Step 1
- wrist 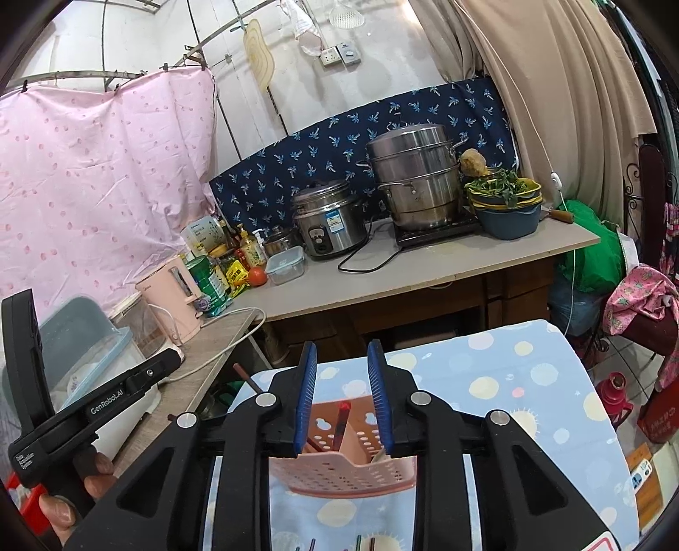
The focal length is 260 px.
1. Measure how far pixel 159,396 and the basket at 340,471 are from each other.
20.2 in
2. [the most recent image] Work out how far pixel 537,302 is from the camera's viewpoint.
28.4 in
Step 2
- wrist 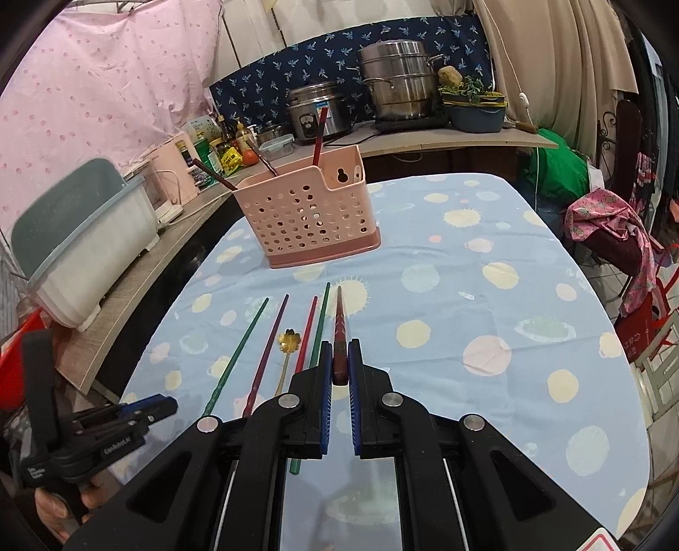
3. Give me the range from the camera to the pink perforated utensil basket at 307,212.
13.7 in
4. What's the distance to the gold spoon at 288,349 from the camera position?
11.3 in
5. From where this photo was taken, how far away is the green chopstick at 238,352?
12.0 in
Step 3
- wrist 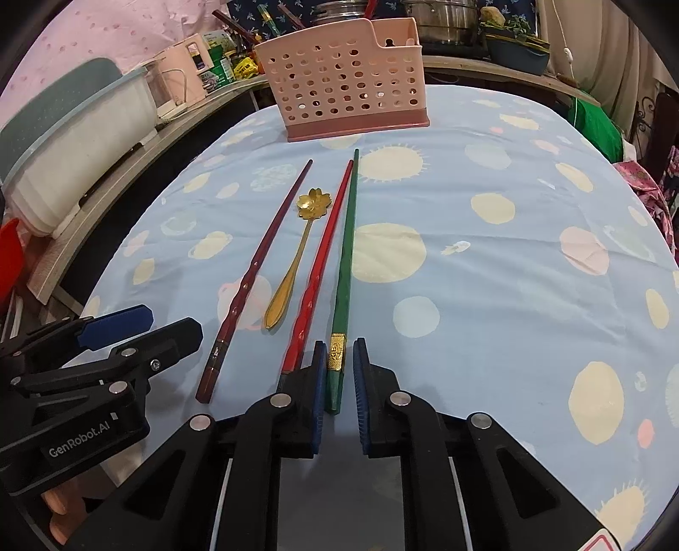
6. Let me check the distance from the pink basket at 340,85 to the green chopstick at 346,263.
8.8 in
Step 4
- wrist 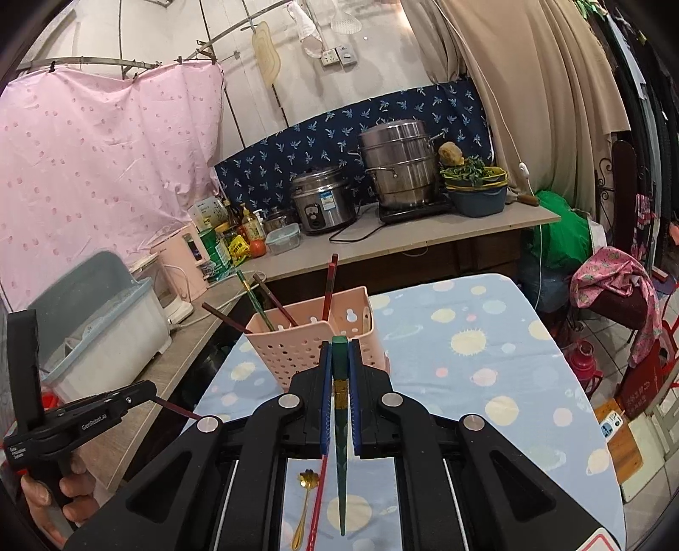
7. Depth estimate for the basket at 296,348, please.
14.0 in
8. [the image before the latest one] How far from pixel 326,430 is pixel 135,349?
3.6 in
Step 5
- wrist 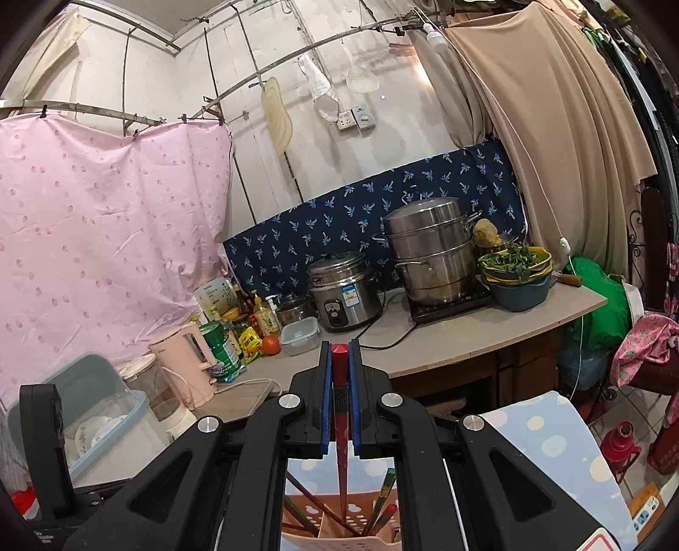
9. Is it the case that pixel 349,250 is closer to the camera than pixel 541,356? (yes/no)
no
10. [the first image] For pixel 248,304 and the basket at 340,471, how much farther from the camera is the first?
25.8 in
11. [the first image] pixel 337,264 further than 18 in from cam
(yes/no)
yes
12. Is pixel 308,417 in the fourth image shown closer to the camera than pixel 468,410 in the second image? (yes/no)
yes
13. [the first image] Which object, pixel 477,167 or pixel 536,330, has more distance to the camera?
pixel 477,167
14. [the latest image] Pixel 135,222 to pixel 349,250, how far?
36.2 in
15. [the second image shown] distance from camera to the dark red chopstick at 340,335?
5.3 in
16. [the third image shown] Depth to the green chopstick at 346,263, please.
6.3 in
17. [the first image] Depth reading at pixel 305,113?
41.2 in
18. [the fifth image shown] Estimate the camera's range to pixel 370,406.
3.0 in
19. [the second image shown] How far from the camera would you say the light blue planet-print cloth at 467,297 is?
10.6 in
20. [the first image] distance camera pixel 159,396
18.9 in
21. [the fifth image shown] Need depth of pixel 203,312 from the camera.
42.5 in
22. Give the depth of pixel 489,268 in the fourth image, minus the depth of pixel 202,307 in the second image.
18.4 in
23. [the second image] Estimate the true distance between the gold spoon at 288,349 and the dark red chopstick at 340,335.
6.7 in
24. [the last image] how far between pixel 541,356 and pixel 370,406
36.0 in
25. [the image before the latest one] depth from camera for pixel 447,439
2.5 in
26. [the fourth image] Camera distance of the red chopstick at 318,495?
9.7 in
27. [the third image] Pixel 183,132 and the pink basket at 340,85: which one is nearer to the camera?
the pink basket at 340,85
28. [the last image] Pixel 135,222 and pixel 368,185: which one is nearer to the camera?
pixel 135,222
